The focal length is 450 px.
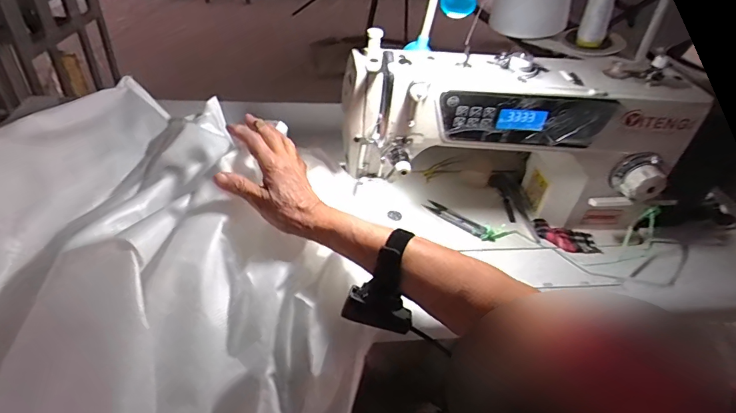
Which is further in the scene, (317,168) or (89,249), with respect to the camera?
(317,168)

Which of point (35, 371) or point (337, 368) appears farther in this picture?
point (337, 368)

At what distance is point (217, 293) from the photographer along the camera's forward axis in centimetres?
44.8

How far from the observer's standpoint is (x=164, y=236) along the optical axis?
439mm

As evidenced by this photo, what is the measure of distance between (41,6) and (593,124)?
5.269 ft

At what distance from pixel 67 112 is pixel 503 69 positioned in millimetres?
536

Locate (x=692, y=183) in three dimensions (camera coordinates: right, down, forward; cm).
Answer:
(49.4, -3.5, 68.0)

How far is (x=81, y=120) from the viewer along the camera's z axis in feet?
1.879

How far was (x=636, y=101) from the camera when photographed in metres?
0.500

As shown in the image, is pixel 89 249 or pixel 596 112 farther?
pixel 596 112

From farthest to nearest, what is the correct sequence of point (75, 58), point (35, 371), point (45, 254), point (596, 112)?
1. point (75, 58)
2. point (596, 112)
3. point (45, 254)
4. point (35, 371)

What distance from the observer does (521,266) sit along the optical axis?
0.575 m

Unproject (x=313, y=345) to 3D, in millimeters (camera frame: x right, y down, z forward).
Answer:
(-56, 143, 460)

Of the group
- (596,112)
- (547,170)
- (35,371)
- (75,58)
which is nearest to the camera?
(35,371)

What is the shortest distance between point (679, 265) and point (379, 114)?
46.0 centimetres

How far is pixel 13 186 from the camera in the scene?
17.42 inches

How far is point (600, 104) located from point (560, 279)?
0.218 m

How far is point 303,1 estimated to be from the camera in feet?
7.438

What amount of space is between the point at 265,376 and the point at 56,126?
15.76 inches

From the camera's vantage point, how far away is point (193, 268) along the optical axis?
1.404ft

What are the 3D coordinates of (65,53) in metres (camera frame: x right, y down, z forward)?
(-1.188, -0.601, 1.756)

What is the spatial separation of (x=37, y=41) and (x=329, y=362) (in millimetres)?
1478

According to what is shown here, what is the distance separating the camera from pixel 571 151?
53.3 centimetres
